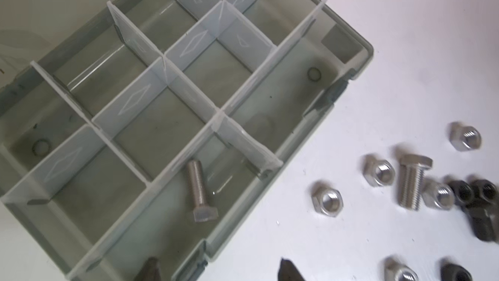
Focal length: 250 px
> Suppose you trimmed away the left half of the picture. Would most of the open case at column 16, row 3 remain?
no
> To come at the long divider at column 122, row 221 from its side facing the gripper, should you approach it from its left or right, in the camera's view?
right
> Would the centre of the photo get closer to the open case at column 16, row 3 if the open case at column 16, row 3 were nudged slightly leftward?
no
